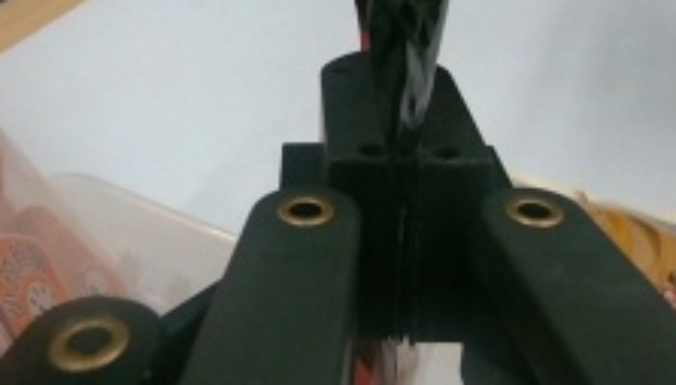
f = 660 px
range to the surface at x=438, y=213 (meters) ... 0.083
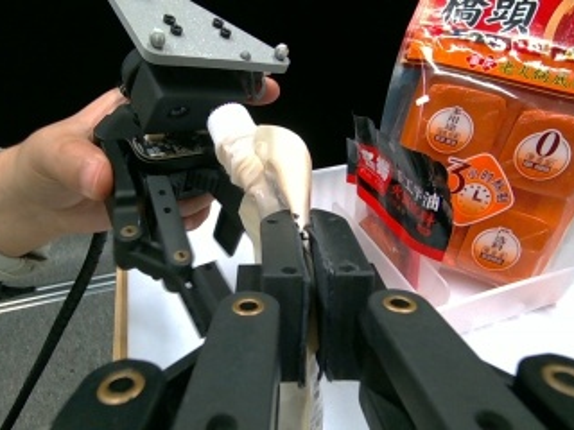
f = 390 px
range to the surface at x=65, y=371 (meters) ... 1.029
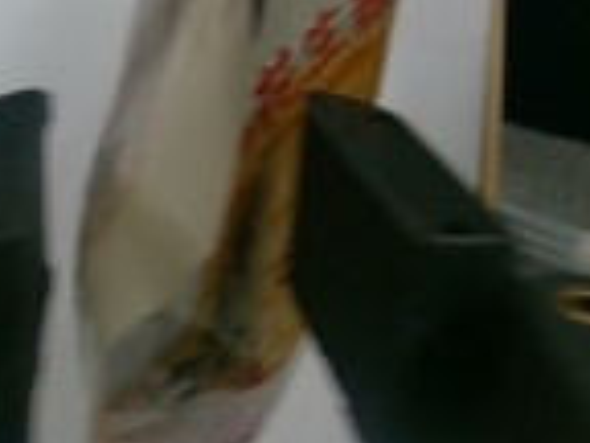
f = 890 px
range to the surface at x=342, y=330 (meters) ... 0.103
